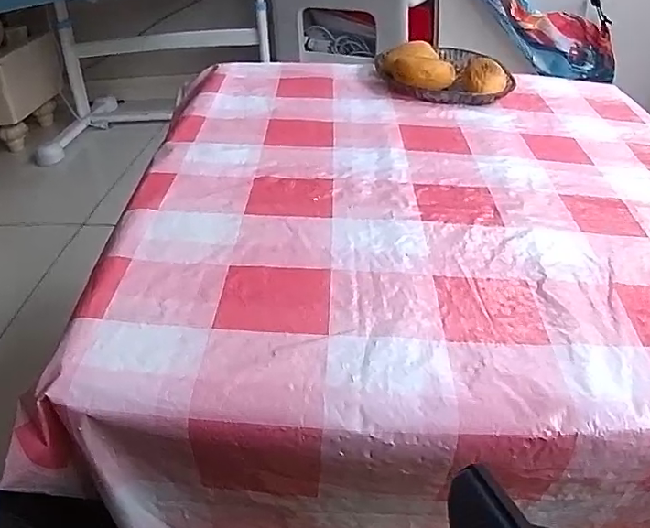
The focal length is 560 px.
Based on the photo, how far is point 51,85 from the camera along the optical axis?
5.004 feet

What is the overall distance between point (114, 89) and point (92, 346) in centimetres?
165.7

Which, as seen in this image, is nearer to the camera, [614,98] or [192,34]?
[614,98]

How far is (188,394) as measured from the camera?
0.757ft

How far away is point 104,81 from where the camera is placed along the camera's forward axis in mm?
1666

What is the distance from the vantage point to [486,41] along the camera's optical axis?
133.4 centimetres

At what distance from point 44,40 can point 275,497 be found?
1.628m

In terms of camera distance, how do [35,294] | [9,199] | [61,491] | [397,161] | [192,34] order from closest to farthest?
[61,491] → [397,161] → [35,294] → [9,199] → [192,34]

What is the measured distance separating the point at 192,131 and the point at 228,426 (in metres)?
0.307

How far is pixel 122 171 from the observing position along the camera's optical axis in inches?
53.46

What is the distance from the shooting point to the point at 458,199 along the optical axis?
0.381 meters

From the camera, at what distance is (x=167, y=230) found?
338 mm

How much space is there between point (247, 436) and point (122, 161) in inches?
52.36

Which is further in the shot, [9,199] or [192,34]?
[192,34]

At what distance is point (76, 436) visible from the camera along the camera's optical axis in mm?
231

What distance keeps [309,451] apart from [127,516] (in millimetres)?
112

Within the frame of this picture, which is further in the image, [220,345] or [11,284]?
[11,284]

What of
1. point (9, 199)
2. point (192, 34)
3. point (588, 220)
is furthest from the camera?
point (192, 34)

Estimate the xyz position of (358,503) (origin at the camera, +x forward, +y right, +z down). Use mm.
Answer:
(253, 19, 113)

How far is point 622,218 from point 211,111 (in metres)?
0.359

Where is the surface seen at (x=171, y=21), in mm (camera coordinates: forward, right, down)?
(1536, -428, -735)

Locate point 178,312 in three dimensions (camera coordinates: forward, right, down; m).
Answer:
(0.277, -0.073, 0.024)

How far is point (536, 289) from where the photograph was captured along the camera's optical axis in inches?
11.90
